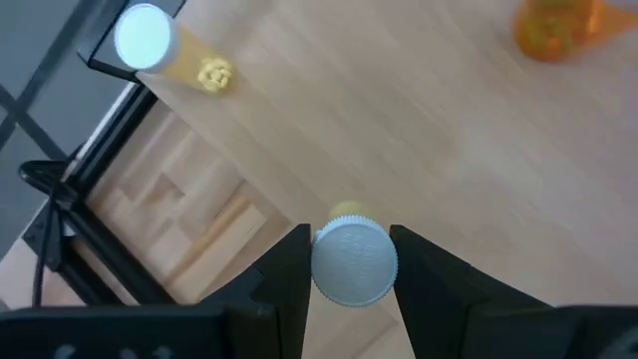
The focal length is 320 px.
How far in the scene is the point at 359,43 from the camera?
0.173m

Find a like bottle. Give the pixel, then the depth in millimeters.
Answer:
(151, 43), 129 millimeters

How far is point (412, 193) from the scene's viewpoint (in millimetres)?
171

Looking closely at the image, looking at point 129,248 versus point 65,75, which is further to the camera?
point 65,75

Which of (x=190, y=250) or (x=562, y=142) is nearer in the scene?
(x=562, y=142)

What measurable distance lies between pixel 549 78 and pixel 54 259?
49.2cm

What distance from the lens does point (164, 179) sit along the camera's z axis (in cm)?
36.2

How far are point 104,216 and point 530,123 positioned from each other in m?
0.431

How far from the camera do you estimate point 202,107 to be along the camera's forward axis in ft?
0.631

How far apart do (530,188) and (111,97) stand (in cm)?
158.8

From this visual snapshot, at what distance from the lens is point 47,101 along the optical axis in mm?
1410

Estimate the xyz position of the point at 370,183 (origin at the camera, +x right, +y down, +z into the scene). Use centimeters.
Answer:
(2.6, 0.1, 17.5)

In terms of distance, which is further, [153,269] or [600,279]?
[153,269]

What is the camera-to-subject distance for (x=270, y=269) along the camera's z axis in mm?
72

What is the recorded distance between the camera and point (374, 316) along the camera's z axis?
32.3cm

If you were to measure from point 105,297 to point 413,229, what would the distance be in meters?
0.376

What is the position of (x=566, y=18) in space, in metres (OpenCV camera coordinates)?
(0.112, -0.075, 0.146)

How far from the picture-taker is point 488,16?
160 millimetres
